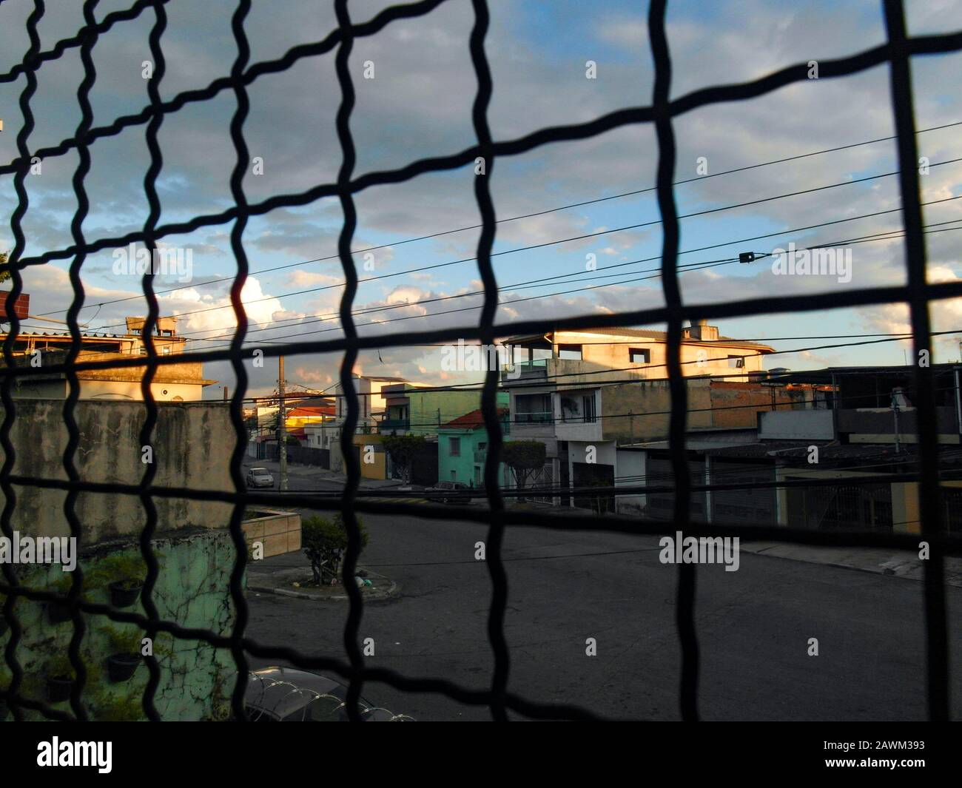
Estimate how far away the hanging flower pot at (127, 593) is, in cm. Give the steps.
Edge pixels: (108, 589), (142, 589)
Actual size ~ 34.9 cm
Apparent size = 142 - 108 = 34 px
Focal length ~ 700 px
Distance = focal length * actual size / apparent size = 700 * 34.9 / 34 = 718.5 cm
